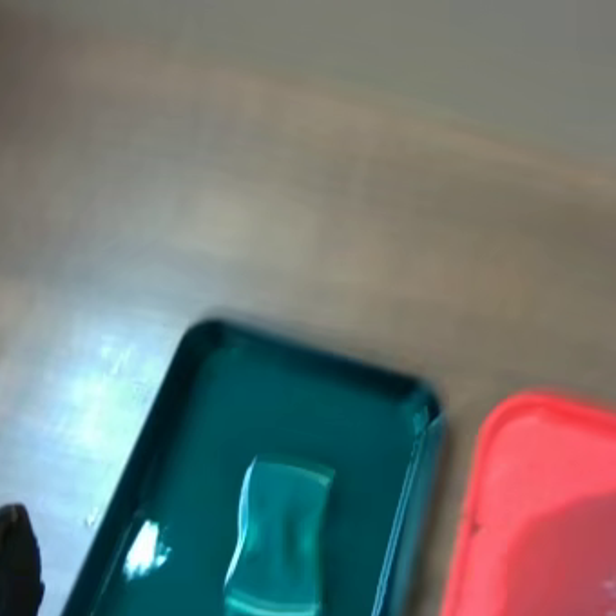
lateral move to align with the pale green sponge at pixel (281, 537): 3.4 centimetres to the left
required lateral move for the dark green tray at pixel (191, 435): left
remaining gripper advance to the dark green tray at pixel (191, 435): 26.6 centimetres
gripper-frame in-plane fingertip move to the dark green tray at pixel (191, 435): 10.0 centimetres to the left / 17.8 centimetres down
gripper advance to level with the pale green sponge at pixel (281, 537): 21.4 centimetres
